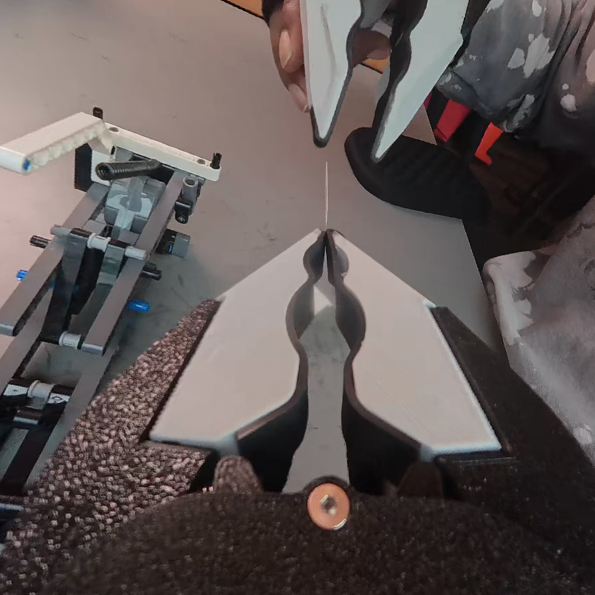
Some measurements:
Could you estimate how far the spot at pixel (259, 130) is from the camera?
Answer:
I'd say 36.7 centimeters.
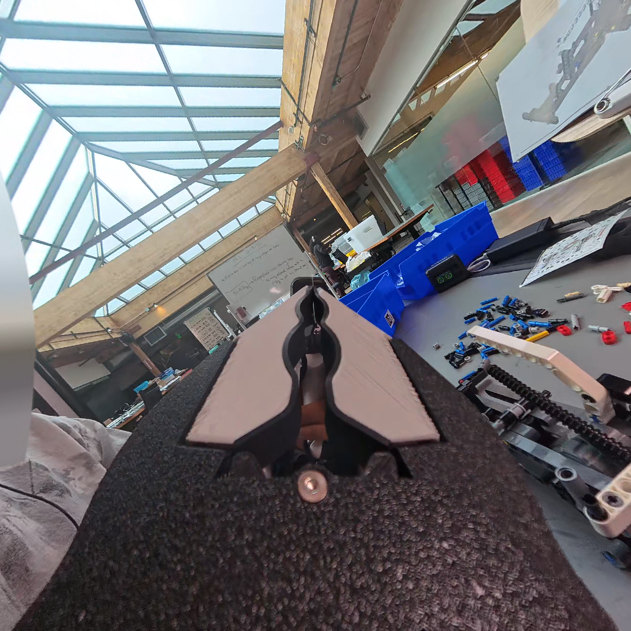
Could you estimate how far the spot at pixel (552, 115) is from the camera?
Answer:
I'd say 33.1 centimeters.
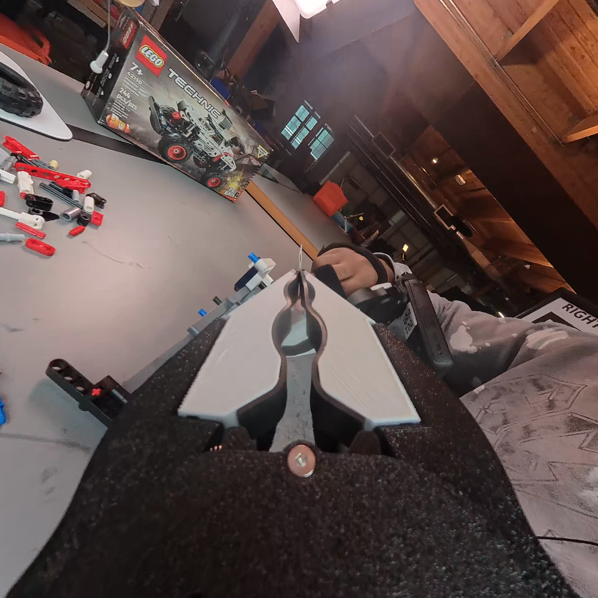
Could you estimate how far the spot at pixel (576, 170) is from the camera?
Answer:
I'd say 306.3 centimeters.
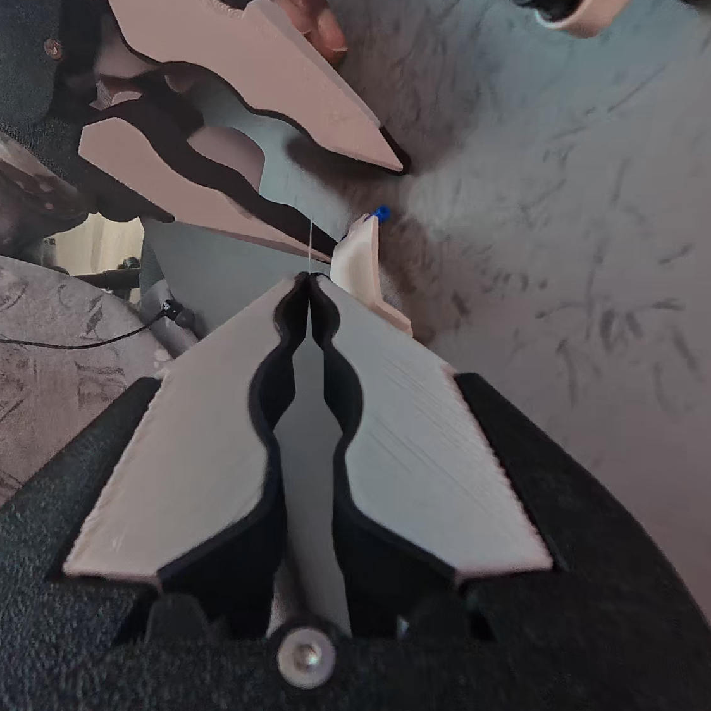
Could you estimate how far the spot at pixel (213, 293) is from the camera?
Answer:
I'd say 29.0 centimeters.
